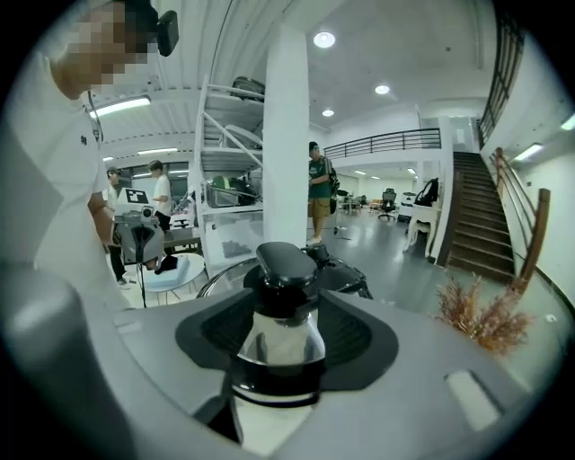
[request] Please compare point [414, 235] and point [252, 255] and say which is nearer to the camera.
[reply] point [252, 255]
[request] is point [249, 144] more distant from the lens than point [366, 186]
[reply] No.
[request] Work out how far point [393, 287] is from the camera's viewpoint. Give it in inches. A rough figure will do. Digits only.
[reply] 44
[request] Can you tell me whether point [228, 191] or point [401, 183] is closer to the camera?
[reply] point [228, 191]
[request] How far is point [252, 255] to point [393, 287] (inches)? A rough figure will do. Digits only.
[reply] 57
